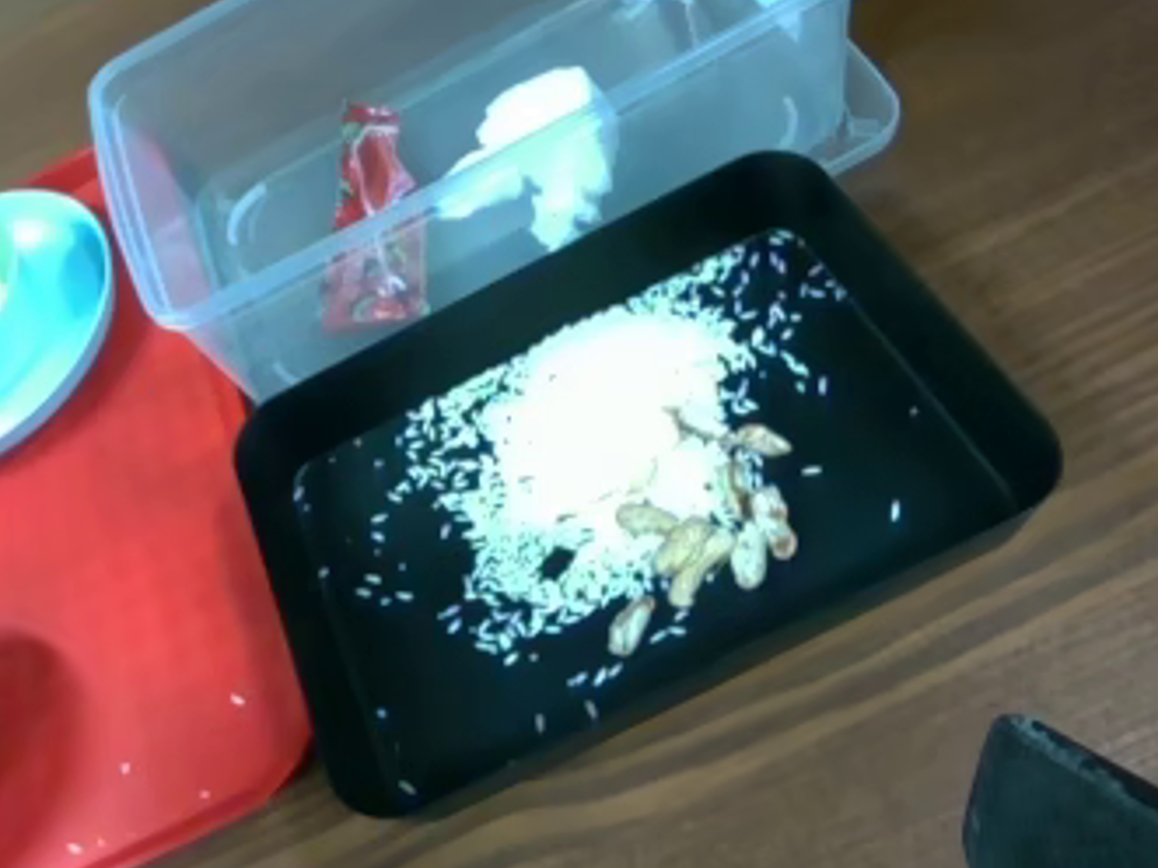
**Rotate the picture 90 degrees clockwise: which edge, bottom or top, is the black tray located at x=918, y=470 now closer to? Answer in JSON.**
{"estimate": "bottom"}

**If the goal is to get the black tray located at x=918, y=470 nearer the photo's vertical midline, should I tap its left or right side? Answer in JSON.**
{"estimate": "right"}

